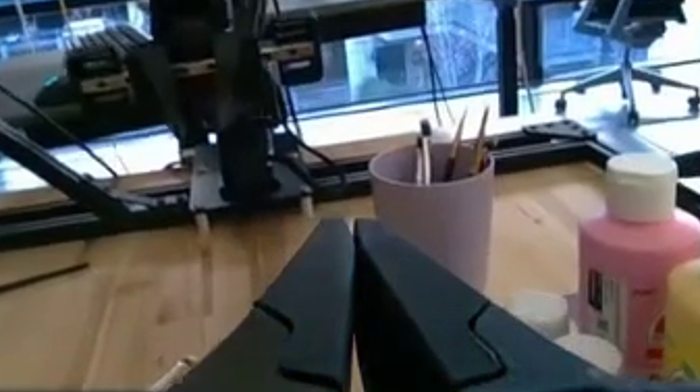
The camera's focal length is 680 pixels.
Operator: Give the depth of the point at <183, 204> relative to the camera. Use cm. Just the number.
Robot: 68.4
Operator: Give the depth of the point at <277, 322> relative to the camera. Use cm. Just the number.
Robot: 7.0
Operator: Give the depth of the point at <518, 123> relative to the camera. Use cm. Just the number.
Robot: 82.7
Operator: Give the depth of the point at <194, 247> relative to the camera. Use cm. Just the number.
Robot: 63.8
Operator: Give the depth of the point at <179, 92> relative to the camera. Use cm. Just the number.
Robot: 48.1
